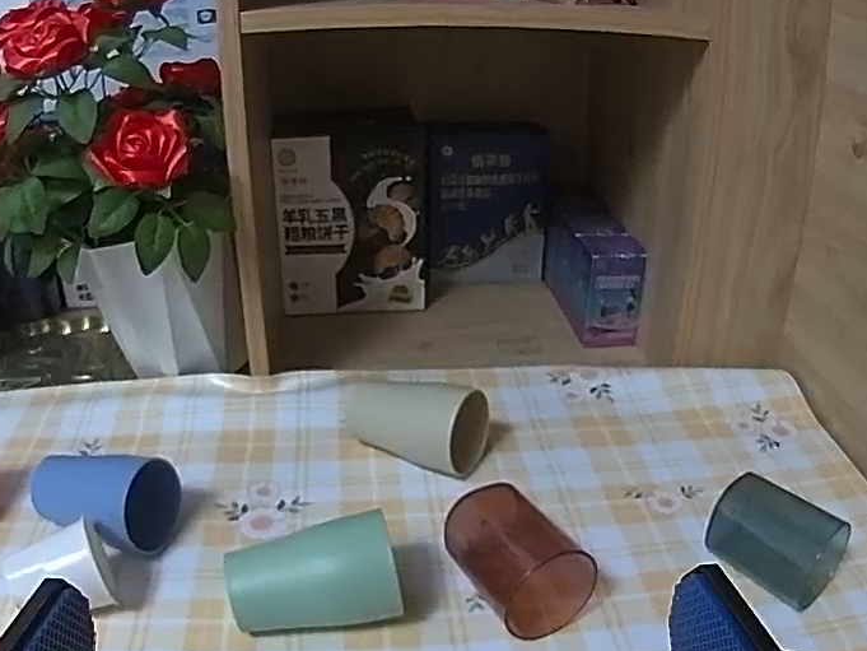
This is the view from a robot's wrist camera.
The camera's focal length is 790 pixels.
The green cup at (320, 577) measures 6.3 centimetres across.
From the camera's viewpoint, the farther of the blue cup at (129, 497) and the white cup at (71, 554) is the blue cup.
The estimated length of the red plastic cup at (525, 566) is 10.8 centimetres.
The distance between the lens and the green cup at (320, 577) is 46.5 centimetres.
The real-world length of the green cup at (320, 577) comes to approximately 10.4 centimetres.
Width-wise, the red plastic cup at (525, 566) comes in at 6.2 centimetres.
